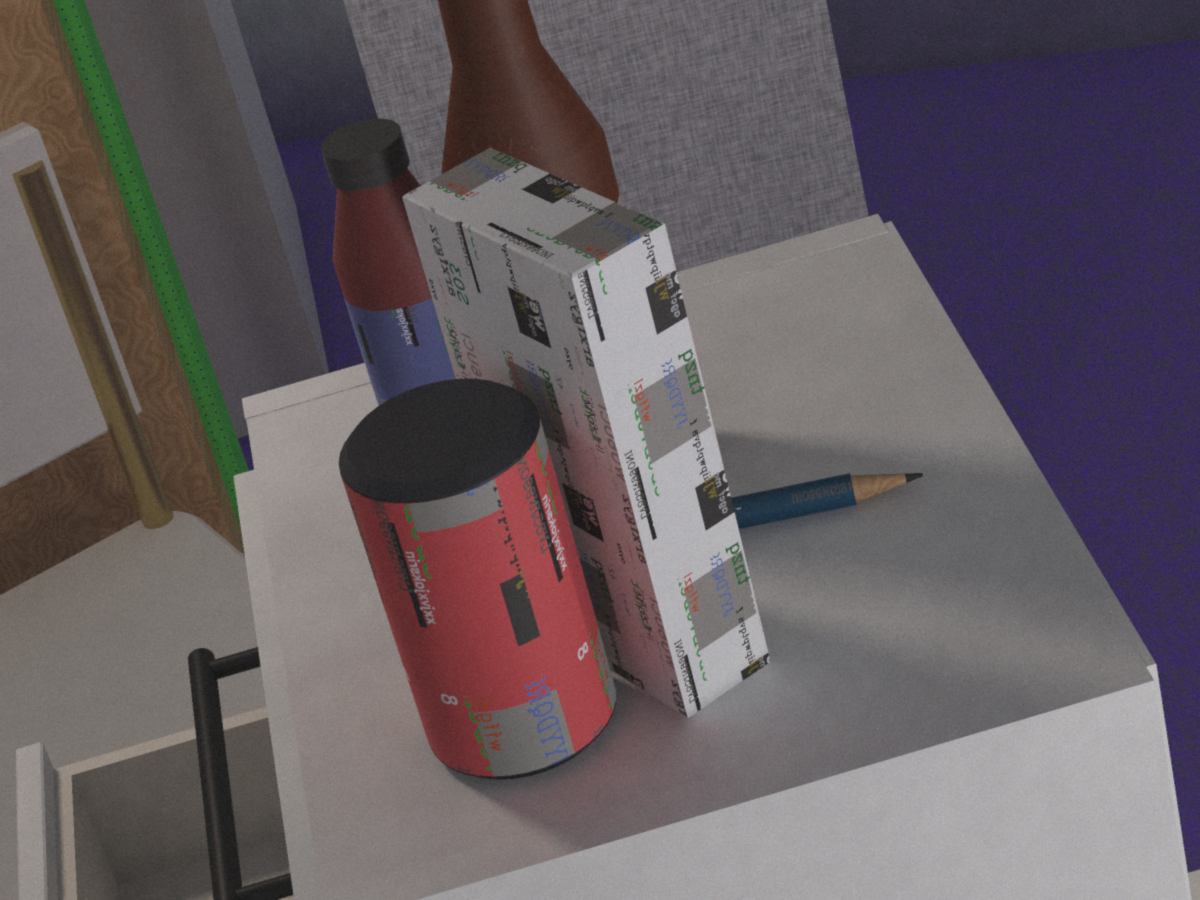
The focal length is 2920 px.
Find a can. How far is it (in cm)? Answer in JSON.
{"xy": [479, 577], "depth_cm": 92.2}
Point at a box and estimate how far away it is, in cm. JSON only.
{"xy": [604, 406], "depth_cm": 91.0}
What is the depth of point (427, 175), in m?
2.61
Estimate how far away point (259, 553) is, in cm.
115.4
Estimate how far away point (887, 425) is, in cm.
109.7
